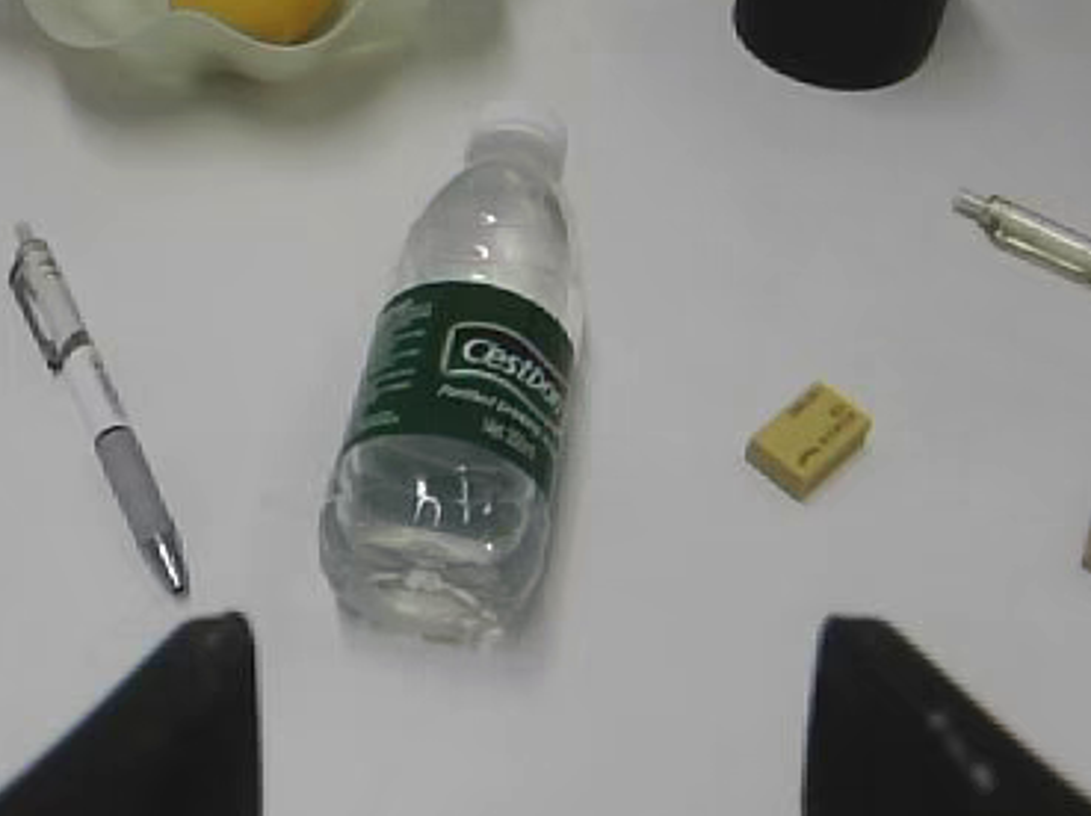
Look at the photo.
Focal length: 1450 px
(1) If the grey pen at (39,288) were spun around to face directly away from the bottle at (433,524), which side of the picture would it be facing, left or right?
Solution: Left
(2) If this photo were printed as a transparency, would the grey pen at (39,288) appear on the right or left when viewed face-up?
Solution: Left
